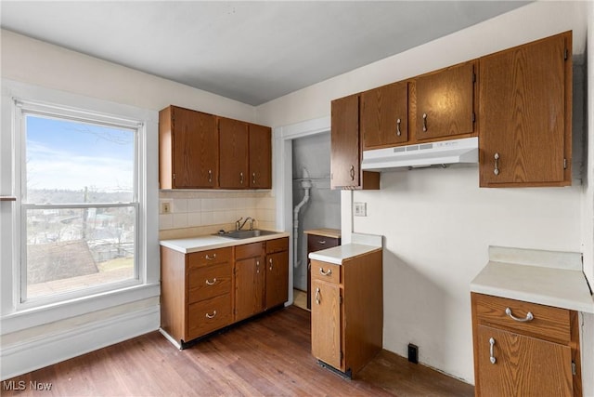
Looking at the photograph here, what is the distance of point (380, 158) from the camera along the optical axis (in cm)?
198

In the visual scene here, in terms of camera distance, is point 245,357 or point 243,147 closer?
point 245,357

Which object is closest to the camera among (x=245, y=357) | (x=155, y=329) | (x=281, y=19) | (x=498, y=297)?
(x=498, y=297)

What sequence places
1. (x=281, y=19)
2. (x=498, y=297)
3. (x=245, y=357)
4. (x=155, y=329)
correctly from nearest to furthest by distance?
(x=498, y=297) → (x=281, y=19) → (x=245, y=357) → (x=155, y=329)

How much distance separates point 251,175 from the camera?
10.6 feet

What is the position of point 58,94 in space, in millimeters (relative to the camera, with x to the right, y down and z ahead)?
(-1891, -826, 2191)

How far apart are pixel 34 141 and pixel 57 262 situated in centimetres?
98

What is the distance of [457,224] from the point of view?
6.56 feet

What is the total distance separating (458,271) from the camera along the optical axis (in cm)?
199

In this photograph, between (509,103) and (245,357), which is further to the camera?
(245,357)

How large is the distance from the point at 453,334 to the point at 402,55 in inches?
87.4

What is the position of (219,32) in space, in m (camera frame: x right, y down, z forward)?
(-0.57, -1.22, 2.02)

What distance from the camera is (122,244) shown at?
2.64 m

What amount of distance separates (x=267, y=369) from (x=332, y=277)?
2.92ft

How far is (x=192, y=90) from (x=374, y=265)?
2623mm

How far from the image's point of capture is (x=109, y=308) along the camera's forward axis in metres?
2.47

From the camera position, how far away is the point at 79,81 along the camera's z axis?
230 cm

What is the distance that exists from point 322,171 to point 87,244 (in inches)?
105

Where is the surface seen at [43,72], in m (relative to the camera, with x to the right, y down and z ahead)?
(-1.97, -0.97, 2.14)

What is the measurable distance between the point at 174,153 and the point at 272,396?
7.00 ft

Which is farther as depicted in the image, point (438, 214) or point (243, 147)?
point (243, 147)

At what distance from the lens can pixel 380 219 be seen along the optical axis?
7.94 feet

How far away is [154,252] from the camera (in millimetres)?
2732
